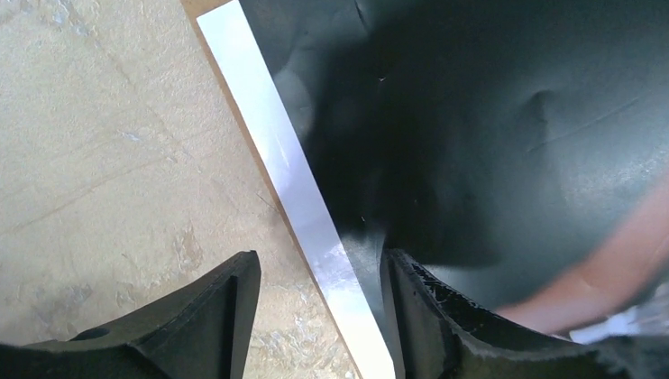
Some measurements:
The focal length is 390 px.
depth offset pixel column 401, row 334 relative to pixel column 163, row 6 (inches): -0.9
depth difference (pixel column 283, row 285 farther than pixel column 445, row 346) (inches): 4.0
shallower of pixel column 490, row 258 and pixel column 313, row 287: pixel column 490, row 258
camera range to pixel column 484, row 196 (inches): 5.3
